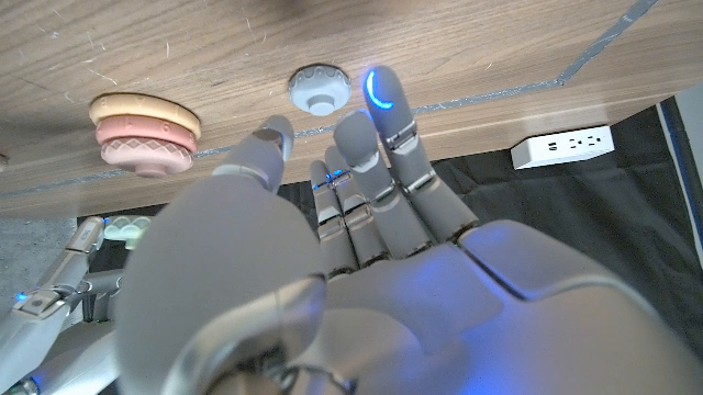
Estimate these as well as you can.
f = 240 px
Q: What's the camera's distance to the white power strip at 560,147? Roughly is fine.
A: 45 cm
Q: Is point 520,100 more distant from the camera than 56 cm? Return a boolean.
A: false
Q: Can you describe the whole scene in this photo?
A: A grey robotic hand with glowing blue lights reaches toward a wood-grain table, where a small grey-blue piece sits near a stack of cream, pink and pale pink rings. Another robotic hand at the lower left holds a pale green piece. A white power strip lies near the table edge by some black cloth.
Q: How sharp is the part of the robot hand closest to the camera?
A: Somewhat blurry
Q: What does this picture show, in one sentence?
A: It shows robotic hands working at a wooden table with pastel stacking rings on it.
